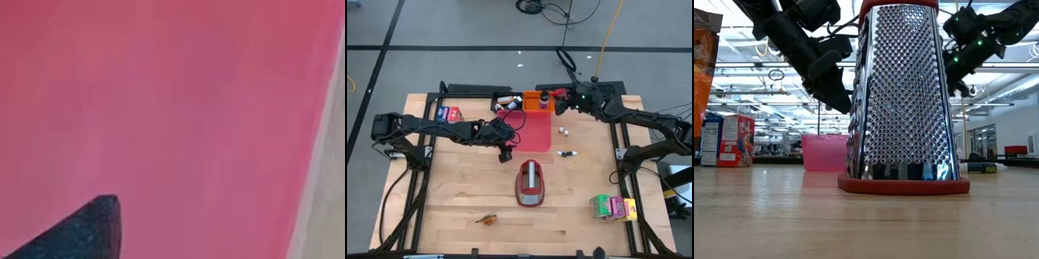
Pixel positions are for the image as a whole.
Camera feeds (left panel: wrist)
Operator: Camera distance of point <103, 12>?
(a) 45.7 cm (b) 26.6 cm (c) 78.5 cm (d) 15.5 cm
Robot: b
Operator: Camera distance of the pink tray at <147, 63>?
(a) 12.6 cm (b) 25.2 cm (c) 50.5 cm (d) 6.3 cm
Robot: b
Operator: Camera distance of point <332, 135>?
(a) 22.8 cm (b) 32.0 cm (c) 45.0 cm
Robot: a
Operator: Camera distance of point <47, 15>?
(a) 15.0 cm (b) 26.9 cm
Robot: b
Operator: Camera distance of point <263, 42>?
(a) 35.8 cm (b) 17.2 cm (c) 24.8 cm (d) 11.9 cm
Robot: c
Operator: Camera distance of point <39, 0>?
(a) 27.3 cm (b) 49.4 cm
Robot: a
